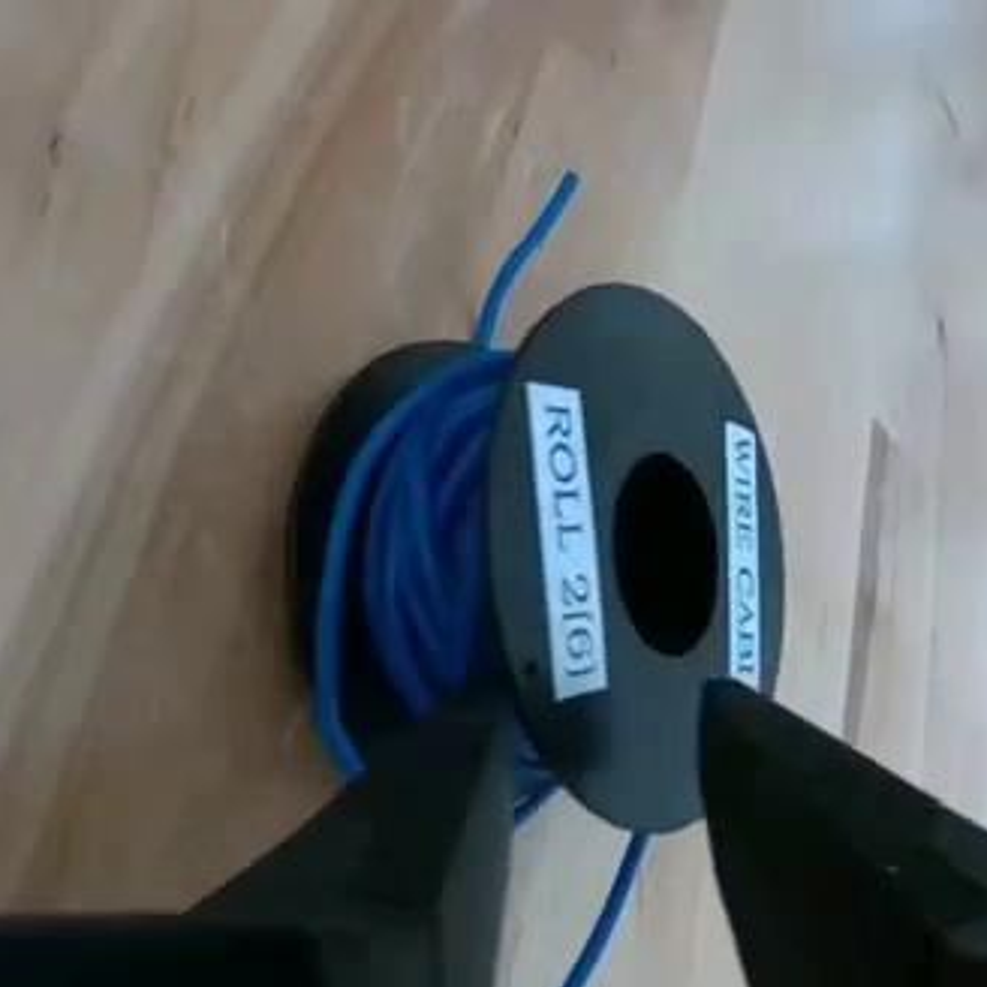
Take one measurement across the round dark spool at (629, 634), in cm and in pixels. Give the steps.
True span ≈ 6.4 cm
Edge pixels: (618, 825), (650, 293)
Apparent span = √((650 − 618)² + (825 − 293)²) = 533 px
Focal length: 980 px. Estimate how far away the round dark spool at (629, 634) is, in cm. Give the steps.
Distance from the camera = focal length × true span ÷ apparent span = 980 × 6.4 ÷ 533 = 11.8 cm
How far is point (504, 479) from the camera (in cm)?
9.8
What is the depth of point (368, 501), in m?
0.113
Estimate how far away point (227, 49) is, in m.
0.128
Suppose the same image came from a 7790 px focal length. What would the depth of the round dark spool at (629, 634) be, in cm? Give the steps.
Distance from the camera = focal length × true span ÷ apparent span = 7790 × 6.4 ÷ 533 = 93.5 cm
